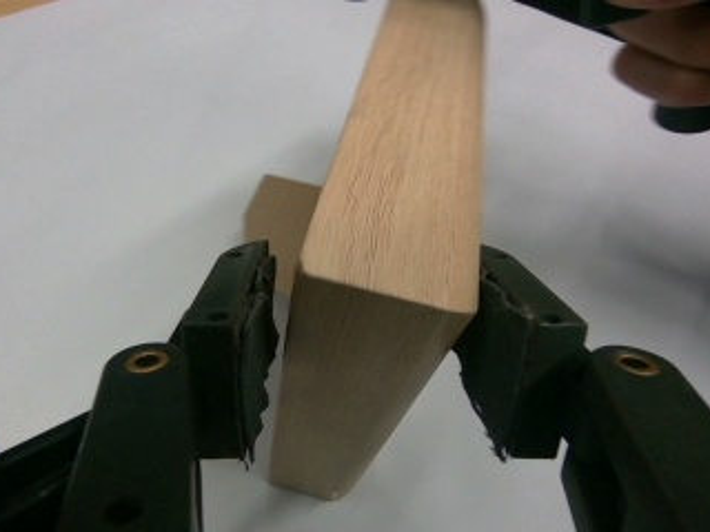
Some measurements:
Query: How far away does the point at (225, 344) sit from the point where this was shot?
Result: It's 6.9 cm away.
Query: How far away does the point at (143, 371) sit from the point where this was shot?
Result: It's 6.4 cm away.
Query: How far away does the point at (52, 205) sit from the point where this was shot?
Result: It's 22.5 cm away.
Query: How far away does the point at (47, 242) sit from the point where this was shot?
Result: It's 21.1 cm away.
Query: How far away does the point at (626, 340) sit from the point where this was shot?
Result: It's 22.8 cm away.
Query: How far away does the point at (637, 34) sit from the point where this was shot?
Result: It's 16.2 cm away.
